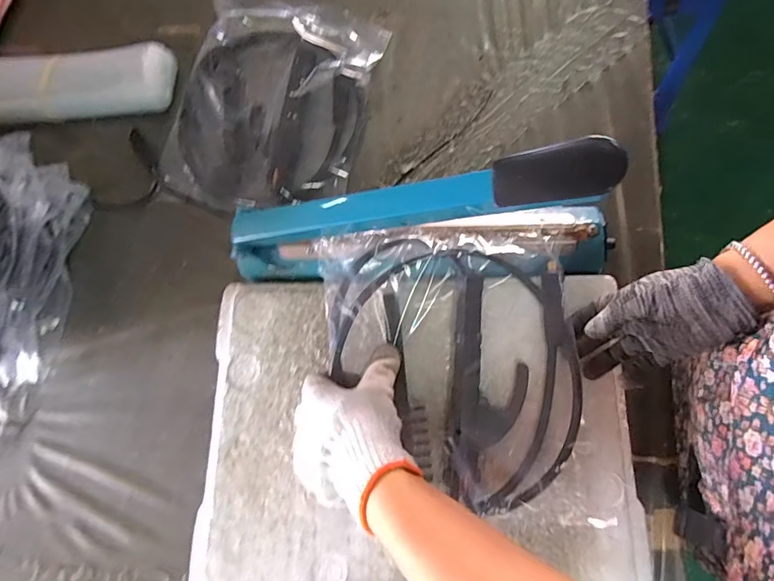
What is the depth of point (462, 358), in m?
0.420
